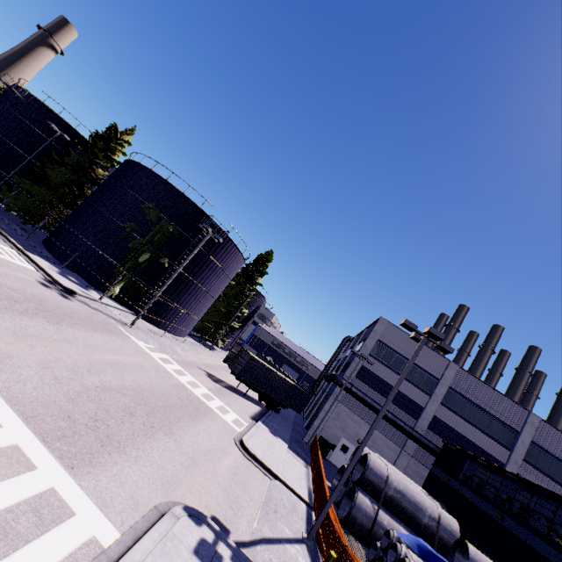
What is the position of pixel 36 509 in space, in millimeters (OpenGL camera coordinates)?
(-4862, -4547, -5586)

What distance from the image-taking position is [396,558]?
460 inches

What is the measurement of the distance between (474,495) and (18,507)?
23.5 metres

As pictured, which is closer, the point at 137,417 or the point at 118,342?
the point at 137,417

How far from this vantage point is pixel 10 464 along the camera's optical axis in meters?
6.04

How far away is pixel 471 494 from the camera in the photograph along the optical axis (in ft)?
60.1

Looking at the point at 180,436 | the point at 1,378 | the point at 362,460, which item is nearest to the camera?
the point at 1,378

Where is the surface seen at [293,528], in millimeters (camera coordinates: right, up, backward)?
(516, -10027, -11398)

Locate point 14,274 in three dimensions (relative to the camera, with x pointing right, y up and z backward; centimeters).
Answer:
(-1520, 38, -1603)

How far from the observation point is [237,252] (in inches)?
1319

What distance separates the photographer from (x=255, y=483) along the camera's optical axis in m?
13.0

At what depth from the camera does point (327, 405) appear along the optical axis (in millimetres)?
28484

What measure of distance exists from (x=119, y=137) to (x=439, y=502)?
46608 mm

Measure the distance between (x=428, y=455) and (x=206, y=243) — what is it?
30.1 m

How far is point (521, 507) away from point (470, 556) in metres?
9.13

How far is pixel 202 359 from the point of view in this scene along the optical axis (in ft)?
101

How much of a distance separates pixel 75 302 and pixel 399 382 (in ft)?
66.8

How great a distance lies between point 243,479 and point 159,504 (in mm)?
5688

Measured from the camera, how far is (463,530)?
56.4 ft

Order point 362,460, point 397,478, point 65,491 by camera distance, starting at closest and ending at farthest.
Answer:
point 65,491
point 397,478
point 362,460

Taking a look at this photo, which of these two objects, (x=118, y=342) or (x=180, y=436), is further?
(x=118, y=342)

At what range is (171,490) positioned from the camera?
28.7 feet

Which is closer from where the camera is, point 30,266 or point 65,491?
point 65,491
